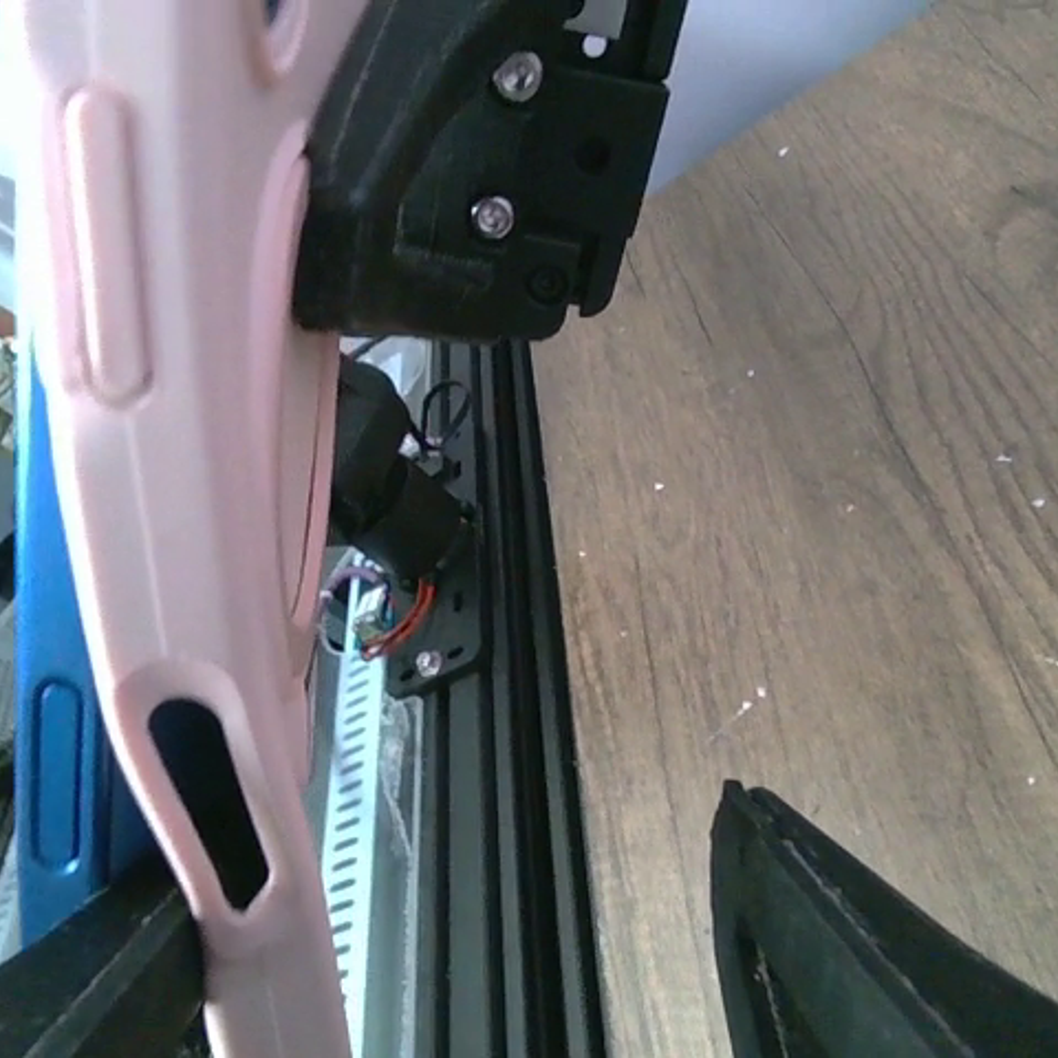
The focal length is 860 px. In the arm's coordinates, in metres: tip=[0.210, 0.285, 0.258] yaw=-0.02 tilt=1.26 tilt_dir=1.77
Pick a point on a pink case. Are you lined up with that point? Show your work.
Pink case: pixel (173, 109)
Where the gripper would land if lowered straight down: (499, 839)
Error right in the image ≈ 0.024 m (measured in the arm's xy plane; from this camera angle, the point appears left of the landing spot)
Error up in the image ≈ 0.018 m
Image right, in the arm's axes = (cos(yaw), sin(yaw)) = (cos(-0.02), sin(-0.02)) = (1.000, -0.020)
Image up, in the arm's axes = (-sin(yaw), cos(yaw)) = (0.020, 1.000)
Move = error right × image right + error up × image up = 0.024 × (1.000, -0.020) + 0.018 × (0.020, 1.000) = (0.024, 0.018) m
Goal = tip + move = (0.210, 0.285) + (0.024, 0.018) = (0.234, 0.303) m
Distance to move = √(0.024² + 0.018²) = 0.030 m
Lined up (within 0.02 m)? 0.030 ≥ 0.02, so no
